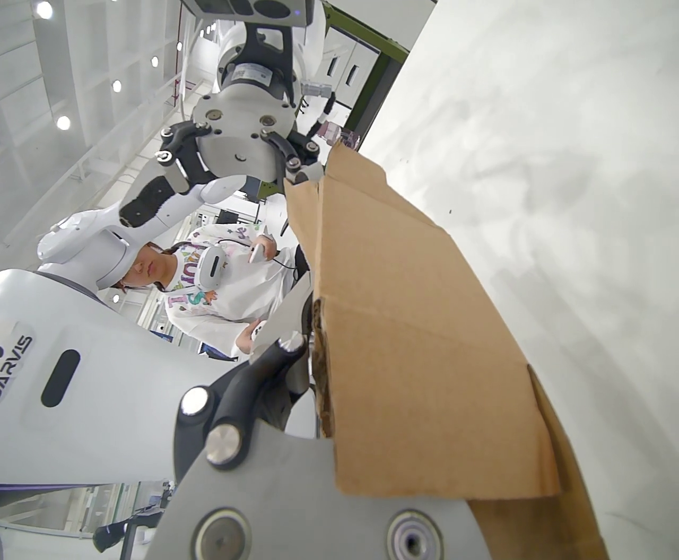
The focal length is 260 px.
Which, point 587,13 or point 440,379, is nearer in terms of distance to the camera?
point 440,379

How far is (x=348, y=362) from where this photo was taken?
6.1 cm

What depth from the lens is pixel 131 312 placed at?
14.222 feet

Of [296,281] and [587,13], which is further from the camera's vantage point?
[296,281]

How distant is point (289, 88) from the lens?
0.695 feet

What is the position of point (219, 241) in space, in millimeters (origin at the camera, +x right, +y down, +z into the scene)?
(-424, -79, 910)

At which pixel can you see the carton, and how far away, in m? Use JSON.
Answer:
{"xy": [413, 344], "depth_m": 0.073}

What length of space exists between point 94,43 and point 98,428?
5.994 meters

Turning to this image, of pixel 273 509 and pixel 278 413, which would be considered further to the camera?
pixel 278 413

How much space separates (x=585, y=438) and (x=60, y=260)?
26.97 inches

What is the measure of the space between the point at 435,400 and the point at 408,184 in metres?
0.368

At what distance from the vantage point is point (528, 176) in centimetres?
21.7

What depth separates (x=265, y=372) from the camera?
2.95 inches

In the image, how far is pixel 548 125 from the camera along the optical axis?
205mm

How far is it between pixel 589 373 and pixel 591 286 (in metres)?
0.057

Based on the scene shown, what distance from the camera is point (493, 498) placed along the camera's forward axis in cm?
5.7

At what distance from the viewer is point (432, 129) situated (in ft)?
1.168

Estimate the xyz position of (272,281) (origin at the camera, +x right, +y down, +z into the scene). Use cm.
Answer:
(-22.5, 6.3, 89.0)
